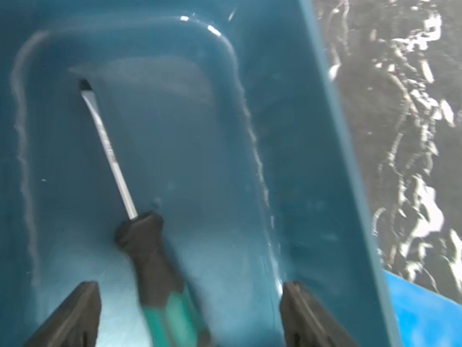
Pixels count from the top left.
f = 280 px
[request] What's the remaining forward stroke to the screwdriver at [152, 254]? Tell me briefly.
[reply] Approx. 4.3 centimetres.
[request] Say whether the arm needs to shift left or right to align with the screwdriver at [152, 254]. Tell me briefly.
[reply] Left, no doubt.
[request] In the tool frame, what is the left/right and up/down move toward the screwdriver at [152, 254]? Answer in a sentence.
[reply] Move the gripper 2.2 centimetres to the left and 2.9 centimetres down.
